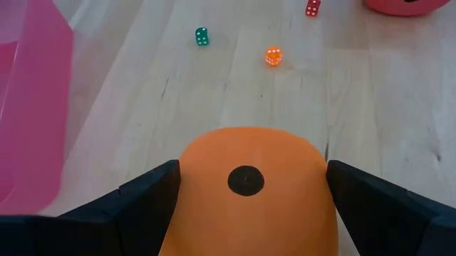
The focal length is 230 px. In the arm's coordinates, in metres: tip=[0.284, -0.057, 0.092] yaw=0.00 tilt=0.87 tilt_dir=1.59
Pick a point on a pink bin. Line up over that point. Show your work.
Pink bin: pixel (35, 30)
Going straight down, the gripper lands at: (250, 174)
Gap right in the image ~ -0.217 m
Gap up in the image ~ 0.172 m
Image right, in the arm's axes = (cos(yaw), sin(yaw)) = (cos(0.00), sin(0.00)) = (1.000, 0.000)
Image up, in the arm's axes = (-sin(yaw), cos(yaw)) = (0.000, 1.000)
Move = gap right * image right + gap up * image up = -0.217 * (1.000, 0.000) + 0.172 * (0.000, 1.000) = (-0.217, 0.172) m
Target = tip + move = (0.284, -0.057) + (-0.217, 0.172) = (0.067, 0.115) m
Length of the move = sqrt((-0.217)**2 + 0.172**2) = 0.277 m
Already lined up (within 0.02 m)? 0.277 >= 0.02, so no
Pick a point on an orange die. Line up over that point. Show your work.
Orange die: pixel (273, 55)
Going straight down, the gripper lands at: (250, 174)
Gap right in the image ~ 0.038 m
Gap up in the image ~ 0.172 m
Image right, in the arm's axes = (cos(yaw), sin(yaw)) = (cos(0.00), sin(0.00)) = (1.000, 0.000)
Image up, in the arm's axes = (-sin(yaw), cos(yaw)) = (0.000, 1.000)
Move = gap right * image right + gap up * image up = 0.038 * (1.000, 0.000) + 0.172 * (0.000, 1.000) = (0.038, 0.172) m
Target = tip + move = (0.284, -0.057) + (0.038, 0.172) = (0.322, 0.115) m
Length of the move = sqrt(0.038**2 + 0.172**2) = 0.176 m
Already lined up (within 0.02 m)? 0.176 >= 0.02, so no
